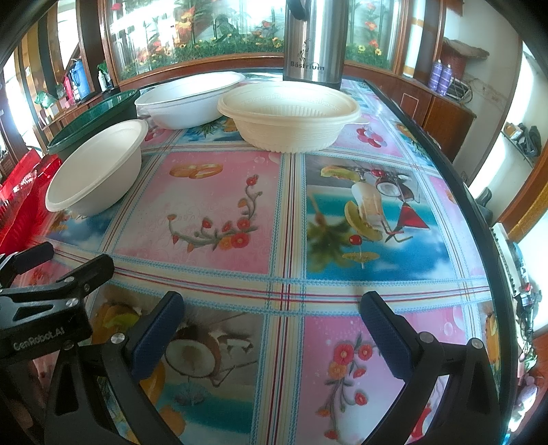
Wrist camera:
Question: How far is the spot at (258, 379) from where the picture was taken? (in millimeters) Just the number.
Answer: 95

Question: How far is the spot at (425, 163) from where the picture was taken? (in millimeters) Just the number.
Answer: 221

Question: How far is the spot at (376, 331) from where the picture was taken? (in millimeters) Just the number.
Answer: 90

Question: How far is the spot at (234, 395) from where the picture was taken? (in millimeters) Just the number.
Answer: 88

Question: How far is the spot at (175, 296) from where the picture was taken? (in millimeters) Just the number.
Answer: 102

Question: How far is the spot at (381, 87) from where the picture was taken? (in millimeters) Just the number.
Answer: 902

